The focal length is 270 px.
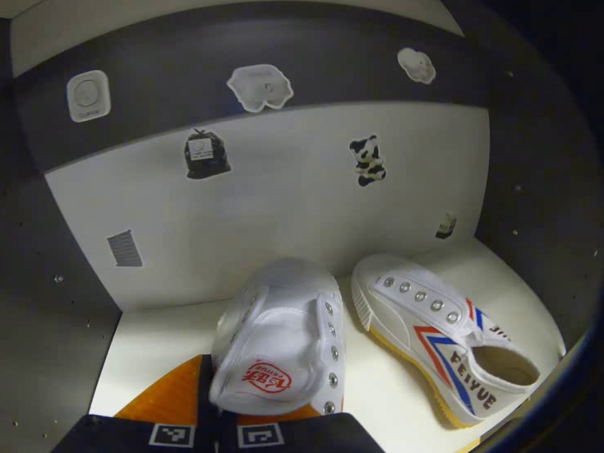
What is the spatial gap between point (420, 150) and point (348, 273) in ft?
0.556

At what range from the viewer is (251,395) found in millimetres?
86

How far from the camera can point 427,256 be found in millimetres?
318

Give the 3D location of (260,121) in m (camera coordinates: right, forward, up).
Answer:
(-0.027, 0.183, 0.090)

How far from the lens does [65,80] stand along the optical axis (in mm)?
110

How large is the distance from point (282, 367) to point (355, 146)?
0.636ft

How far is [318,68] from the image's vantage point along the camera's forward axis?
0.173 meters

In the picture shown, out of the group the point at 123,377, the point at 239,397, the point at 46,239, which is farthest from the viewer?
the point at 123,377

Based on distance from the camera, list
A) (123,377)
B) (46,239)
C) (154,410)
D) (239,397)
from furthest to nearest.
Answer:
(123,377) > (46,239) > (239,397) > (154,410)

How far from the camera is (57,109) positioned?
0.119 metres

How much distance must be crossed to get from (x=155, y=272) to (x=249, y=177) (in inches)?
5.54

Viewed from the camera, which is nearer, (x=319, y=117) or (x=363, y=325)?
(x=319, y=117)

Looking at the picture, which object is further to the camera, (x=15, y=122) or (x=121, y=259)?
(x=121, y=259)

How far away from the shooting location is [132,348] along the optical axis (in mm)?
201

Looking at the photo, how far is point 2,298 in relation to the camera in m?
0.074

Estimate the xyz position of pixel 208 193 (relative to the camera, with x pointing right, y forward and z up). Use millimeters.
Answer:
(-74, 200, 31)

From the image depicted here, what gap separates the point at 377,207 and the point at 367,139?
7.6 centimetres

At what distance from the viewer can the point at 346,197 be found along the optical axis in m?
0.240

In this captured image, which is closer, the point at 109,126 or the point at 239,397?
the point at 239,397

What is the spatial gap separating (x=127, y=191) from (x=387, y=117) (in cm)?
23.7

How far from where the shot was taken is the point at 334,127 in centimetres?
20.3

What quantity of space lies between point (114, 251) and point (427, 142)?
0.333 metres

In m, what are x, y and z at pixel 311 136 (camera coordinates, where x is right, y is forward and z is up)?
(0.012, 0.201, 0.080)
